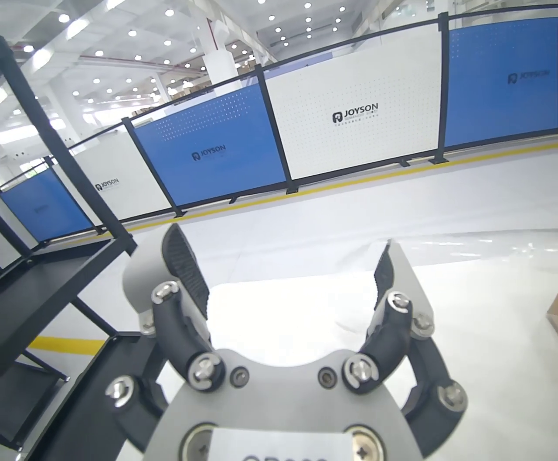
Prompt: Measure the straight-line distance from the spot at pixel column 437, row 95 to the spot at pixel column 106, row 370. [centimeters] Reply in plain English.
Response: In the real scene, the spot at pixel column 437, row 95 and the spot at pixel column 106, row 370 are separated by 262.9 cm, point to point.

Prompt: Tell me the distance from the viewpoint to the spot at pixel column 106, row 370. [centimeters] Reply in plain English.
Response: The spot at pixel column 106, row 370 is at a depth of 57.3 cm.

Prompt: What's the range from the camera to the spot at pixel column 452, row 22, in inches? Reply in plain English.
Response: The z-distance from the camera to the spot at pixel column 452, row 22 is 53.9 in.

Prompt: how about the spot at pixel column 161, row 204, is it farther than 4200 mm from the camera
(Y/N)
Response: N.

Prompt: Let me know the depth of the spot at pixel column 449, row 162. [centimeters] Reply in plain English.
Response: The spot at pixel column 449, row 162 sits 185.7 cm from the camera.

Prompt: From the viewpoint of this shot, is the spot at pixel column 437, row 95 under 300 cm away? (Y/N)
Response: Y.

